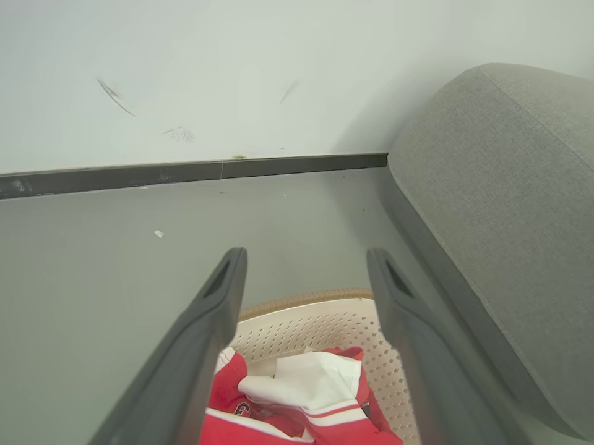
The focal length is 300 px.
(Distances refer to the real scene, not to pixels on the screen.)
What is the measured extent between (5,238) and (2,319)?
115 millimetres

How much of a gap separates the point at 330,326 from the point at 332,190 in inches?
13.21

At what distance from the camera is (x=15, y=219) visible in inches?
16.60

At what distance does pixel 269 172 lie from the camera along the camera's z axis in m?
0.616

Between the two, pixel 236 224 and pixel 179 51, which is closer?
pixel 179 51

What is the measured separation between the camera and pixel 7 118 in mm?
373

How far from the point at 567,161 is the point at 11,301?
0.689 meters

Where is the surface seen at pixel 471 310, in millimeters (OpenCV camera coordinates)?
(281, 142, 472)

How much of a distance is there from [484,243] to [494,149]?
132 mm

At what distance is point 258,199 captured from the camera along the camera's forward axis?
56.9 cm

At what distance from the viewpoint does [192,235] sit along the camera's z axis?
488 millimetres

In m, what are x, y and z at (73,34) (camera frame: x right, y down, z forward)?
(-0.246, -0.207, 0.324)

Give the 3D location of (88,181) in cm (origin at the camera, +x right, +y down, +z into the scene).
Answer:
(-32.8, -6.5, 48.1)

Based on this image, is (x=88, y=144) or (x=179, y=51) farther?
(x=88, y=144)

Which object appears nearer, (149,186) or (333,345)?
(333,345)

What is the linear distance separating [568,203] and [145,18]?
0.535 metres

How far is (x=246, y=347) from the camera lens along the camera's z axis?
1.131 feet

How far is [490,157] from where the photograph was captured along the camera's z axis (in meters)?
0.397

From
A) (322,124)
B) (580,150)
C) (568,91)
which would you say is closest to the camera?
(580,150)

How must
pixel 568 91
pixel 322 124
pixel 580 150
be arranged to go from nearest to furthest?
pixel 580 150, pixel 568 91, pixel 322 124

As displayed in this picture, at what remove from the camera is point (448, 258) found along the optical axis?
0.482 meters

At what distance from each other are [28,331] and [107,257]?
11.9 centimetres

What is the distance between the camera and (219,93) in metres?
0.446
